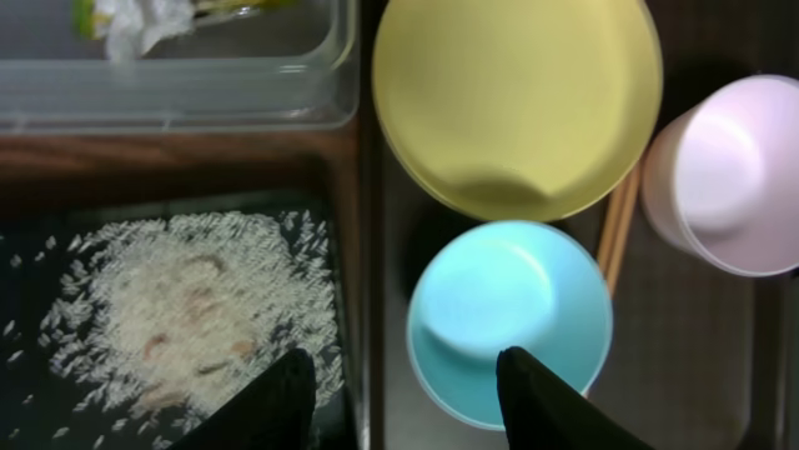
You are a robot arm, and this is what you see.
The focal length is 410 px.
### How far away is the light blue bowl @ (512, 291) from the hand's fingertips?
It measures 0.194 metres.

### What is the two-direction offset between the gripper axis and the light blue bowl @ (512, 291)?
Move 0.075 metres to the right and 0.089 metres down.

